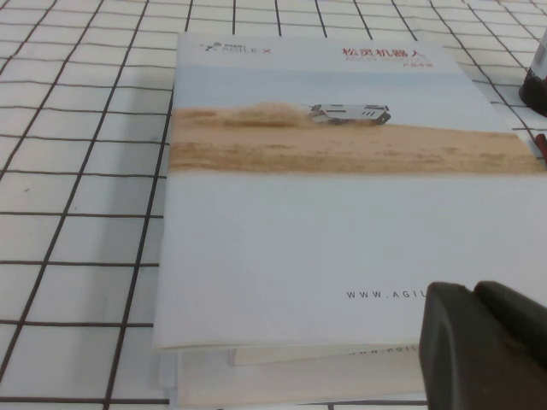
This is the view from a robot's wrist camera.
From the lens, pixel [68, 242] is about 300 mm away.
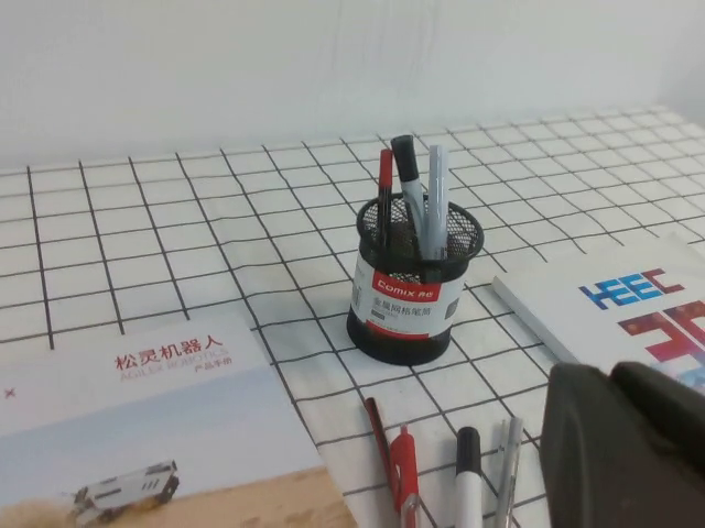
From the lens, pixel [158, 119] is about 693 mm away.
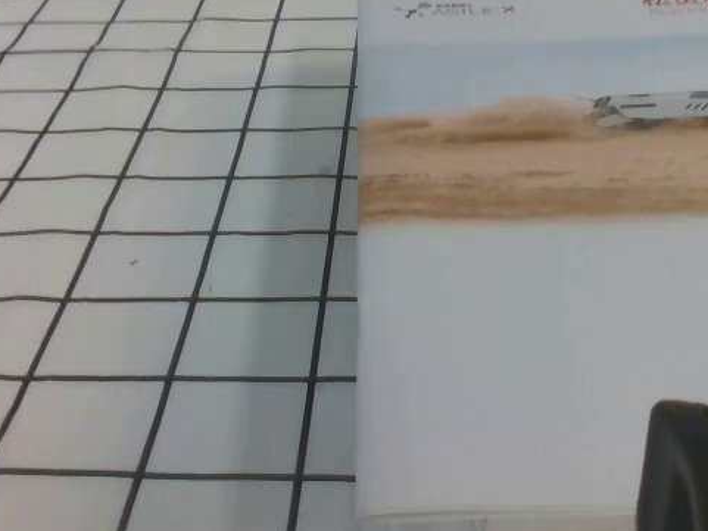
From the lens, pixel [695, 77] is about 347 mm away.
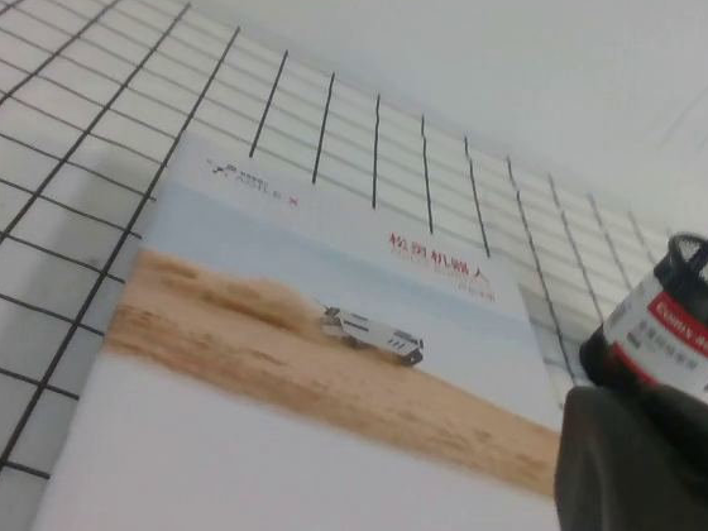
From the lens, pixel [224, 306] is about 323 mm away.
